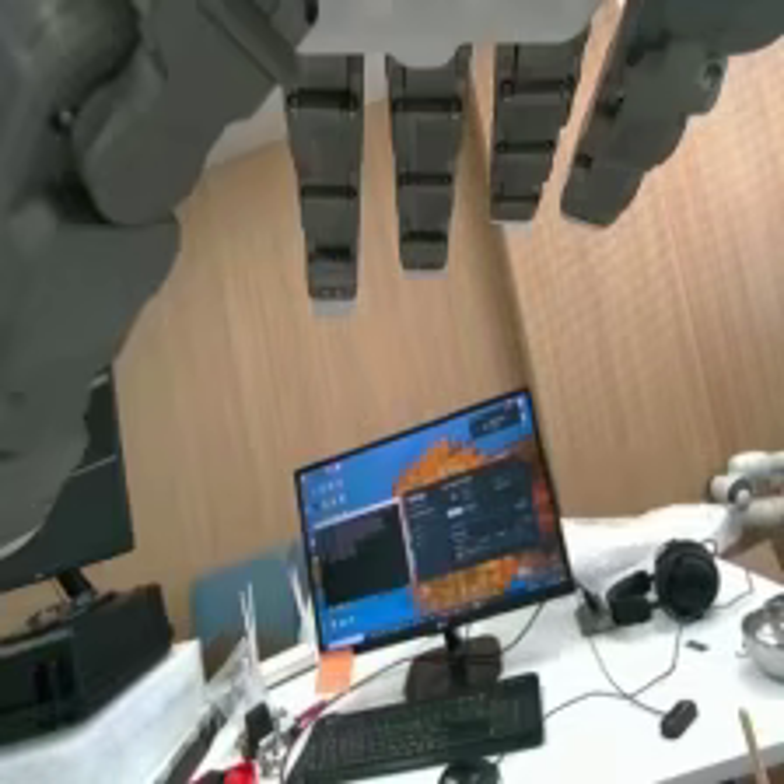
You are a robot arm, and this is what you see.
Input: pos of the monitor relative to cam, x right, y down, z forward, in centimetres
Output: (11.8, 20.5, 101.2)
